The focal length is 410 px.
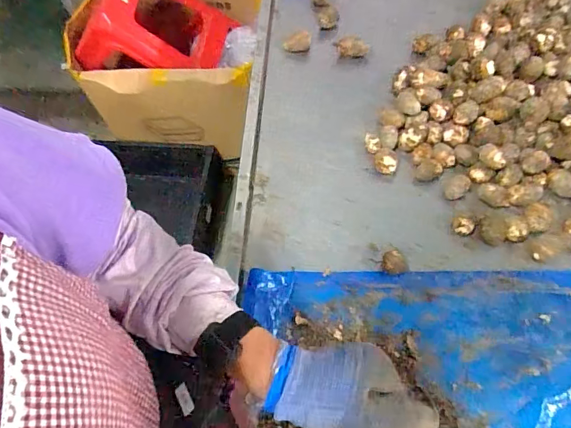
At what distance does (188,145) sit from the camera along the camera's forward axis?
1599mm

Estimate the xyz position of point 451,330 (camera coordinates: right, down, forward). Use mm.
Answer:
(228, 160, 569)

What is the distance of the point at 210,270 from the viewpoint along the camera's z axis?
378 mm

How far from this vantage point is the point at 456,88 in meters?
0.70

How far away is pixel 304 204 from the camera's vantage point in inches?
27.00

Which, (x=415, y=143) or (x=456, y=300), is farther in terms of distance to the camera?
(x=415, y=143)

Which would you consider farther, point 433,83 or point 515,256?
point 433,83

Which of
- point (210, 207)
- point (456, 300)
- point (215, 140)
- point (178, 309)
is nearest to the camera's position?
point (178, 309)

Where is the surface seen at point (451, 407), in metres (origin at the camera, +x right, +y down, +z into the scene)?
(0.211, 0.246, 0.525)

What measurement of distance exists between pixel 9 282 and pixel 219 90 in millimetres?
1282

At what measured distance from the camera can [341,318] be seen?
58.9 centimetres

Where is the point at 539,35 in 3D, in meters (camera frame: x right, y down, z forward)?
(0.433, -0.303, 0.702)

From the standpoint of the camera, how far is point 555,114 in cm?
66.8

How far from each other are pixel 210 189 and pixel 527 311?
1.42 m

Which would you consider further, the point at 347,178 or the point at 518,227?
the point at 347,178

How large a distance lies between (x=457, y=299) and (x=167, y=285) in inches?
16.69

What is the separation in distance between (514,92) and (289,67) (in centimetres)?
42.4

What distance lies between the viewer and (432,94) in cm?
69.3

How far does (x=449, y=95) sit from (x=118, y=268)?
0.59m

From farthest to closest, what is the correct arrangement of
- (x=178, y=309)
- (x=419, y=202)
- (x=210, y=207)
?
(x=210, y=207), (x=419, y=202), (x=178, y=309)

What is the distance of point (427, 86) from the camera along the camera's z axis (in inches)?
27.63

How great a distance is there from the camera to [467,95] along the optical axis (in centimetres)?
69.7

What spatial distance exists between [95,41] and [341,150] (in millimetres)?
1130
